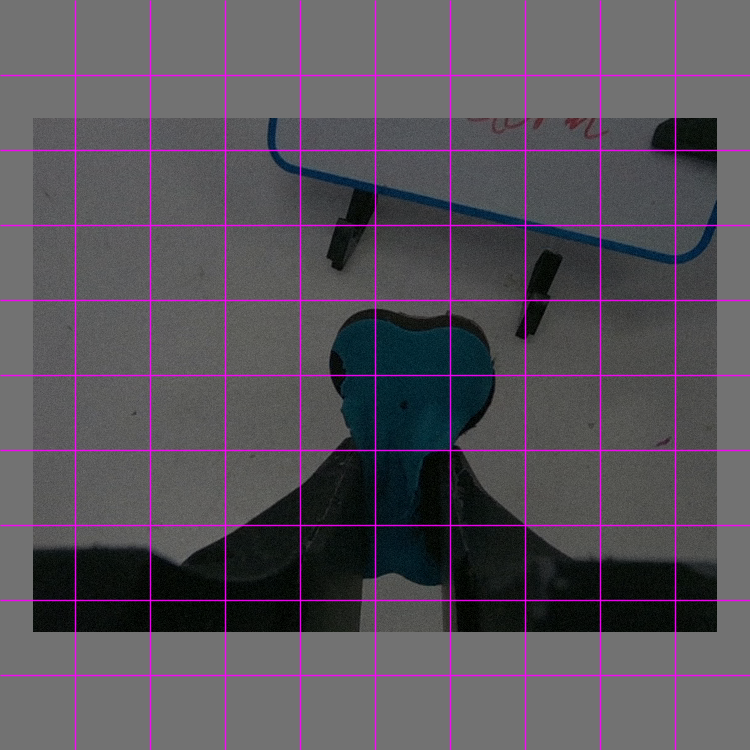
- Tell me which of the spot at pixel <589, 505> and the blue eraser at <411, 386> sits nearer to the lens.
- The blue eraser at <411, 386>.
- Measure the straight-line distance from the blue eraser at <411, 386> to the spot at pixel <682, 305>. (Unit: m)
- 0.398 meters.
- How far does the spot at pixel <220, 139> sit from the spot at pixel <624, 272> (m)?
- 0.352 meters.
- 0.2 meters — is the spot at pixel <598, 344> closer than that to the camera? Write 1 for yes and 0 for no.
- 0
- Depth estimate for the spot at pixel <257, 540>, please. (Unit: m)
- 0.085 meters.
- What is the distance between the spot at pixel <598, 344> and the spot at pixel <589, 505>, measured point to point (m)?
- 0.127 meters.
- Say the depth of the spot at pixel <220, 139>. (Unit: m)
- 0.461 meters.
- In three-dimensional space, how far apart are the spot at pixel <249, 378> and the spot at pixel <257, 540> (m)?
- 0.308 meters.
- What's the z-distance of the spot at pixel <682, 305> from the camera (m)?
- 0.425 meters.
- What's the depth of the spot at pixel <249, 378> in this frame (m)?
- 0.385 meters.
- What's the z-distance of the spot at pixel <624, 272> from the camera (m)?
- 0.435 meters.
